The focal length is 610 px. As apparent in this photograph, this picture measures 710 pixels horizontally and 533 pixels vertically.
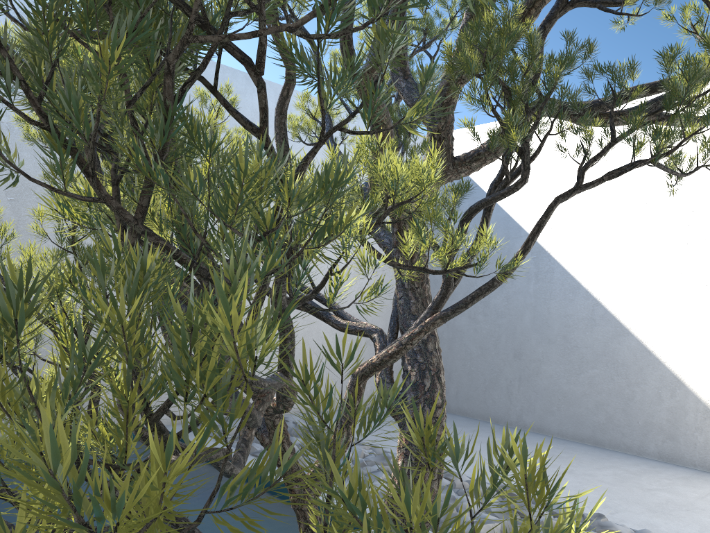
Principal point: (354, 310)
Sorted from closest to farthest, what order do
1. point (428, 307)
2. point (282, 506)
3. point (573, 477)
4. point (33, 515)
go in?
point (33, 515), point (428, 307), point (282, 506), point (573, 477)

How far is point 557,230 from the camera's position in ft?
16.9

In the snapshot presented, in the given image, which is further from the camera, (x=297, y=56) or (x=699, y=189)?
(x=699, y=189)

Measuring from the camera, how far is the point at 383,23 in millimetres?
342

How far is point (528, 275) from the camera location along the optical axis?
17.5 feet

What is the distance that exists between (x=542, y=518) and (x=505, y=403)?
2496 millimetres

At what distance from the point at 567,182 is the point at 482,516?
3202 mm

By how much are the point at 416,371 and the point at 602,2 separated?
117 centimetres

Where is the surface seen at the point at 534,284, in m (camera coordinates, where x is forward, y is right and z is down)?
(5.29, 1.55, -0.23)

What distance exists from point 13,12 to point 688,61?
12.7 feet

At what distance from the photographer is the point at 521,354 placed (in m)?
5.36

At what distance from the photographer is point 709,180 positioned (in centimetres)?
430

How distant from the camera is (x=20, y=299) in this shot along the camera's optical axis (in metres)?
0.27

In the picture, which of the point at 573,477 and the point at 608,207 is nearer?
the point at 573,477

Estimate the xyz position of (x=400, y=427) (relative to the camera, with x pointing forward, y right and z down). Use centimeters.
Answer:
(199, 15, 38)

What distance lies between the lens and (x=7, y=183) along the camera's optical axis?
377 centimetres

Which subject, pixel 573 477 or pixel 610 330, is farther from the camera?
pixel 610 330

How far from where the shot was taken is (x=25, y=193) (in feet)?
12.6

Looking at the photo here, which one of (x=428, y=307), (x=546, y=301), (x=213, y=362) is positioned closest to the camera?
(x=213, y=362)

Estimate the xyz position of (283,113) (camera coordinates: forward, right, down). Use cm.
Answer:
(102, -12, -33)

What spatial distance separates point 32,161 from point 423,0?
416cm

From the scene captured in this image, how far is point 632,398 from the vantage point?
4637mm

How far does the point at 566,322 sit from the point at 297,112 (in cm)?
285
